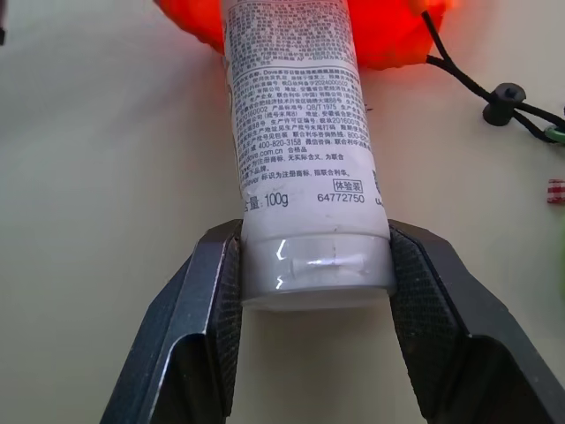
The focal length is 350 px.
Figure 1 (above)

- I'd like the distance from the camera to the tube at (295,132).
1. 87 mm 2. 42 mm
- 1
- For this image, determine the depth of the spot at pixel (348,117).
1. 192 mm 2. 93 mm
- 2
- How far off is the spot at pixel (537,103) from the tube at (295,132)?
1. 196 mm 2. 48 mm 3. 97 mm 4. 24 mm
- 3
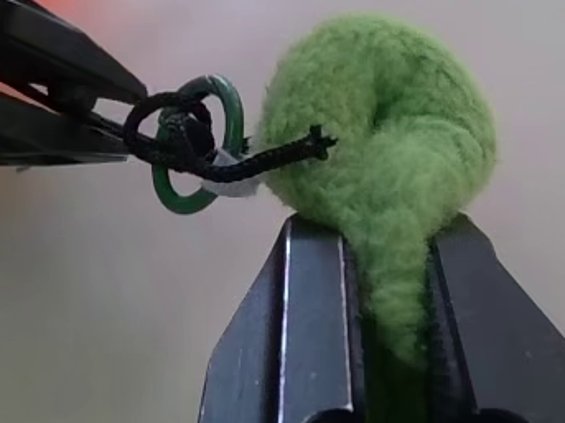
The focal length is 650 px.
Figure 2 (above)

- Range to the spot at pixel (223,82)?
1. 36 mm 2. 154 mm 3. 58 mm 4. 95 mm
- 4
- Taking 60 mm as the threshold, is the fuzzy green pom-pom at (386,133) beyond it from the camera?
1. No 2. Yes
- 2
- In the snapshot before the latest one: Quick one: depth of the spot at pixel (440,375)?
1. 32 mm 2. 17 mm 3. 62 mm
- 3
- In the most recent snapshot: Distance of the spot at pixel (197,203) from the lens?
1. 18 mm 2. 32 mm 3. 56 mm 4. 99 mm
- 4
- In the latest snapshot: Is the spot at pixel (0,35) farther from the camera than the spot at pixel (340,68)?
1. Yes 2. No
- 1
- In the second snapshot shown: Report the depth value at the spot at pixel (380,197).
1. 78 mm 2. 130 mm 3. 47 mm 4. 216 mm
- 1
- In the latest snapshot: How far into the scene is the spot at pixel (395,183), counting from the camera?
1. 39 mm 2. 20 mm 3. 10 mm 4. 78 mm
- 4
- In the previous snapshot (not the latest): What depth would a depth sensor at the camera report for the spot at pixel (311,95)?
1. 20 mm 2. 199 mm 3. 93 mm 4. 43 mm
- 3
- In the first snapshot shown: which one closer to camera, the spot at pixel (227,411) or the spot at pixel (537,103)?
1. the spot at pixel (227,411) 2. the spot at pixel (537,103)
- 1
